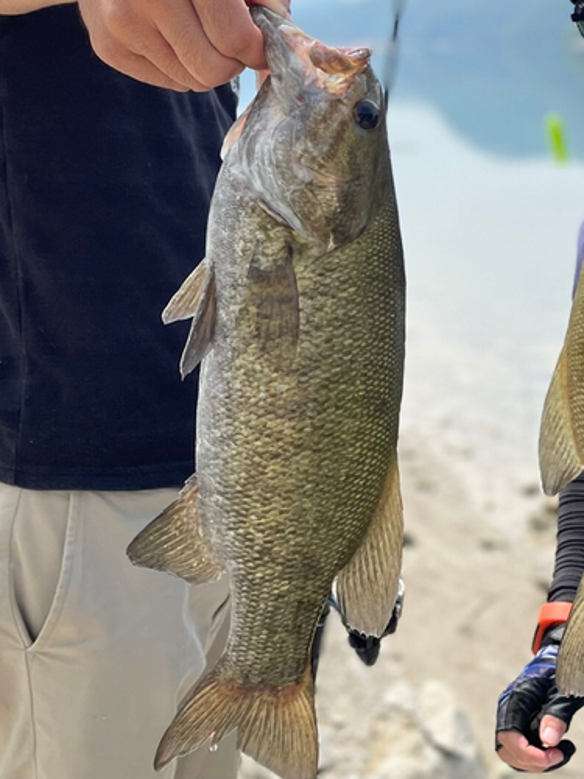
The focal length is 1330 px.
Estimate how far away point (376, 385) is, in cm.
73.7
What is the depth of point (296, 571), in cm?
75.2
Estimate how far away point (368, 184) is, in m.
0.728
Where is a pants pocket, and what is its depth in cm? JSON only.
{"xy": [41, 563], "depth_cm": 88.2}
